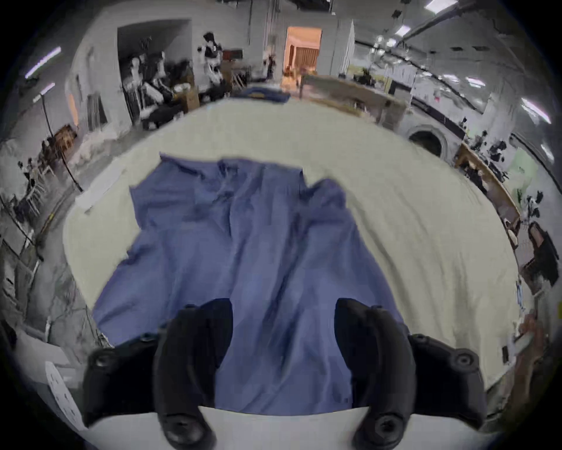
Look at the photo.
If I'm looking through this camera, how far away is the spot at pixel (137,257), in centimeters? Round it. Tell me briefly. The depth of the spot at pixel (137,257) is 16 centimeters.
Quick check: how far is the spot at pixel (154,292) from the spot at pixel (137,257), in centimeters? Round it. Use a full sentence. In the real scene, the spot at pixel (154,292) and the spot at pixel (137,257) are separated by 6 centimeters, point to point.
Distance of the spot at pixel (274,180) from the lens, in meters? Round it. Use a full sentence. Looking through the camera, the spot at pixel (274,180) is about 0.26 meters away.
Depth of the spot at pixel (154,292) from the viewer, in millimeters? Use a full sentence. From the lens, the spot at pixel (154,292) is about 143 millimeters away.
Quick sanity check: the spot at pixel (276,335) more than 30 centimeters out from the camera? no
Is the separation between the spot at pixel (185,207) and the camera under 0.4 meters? yes
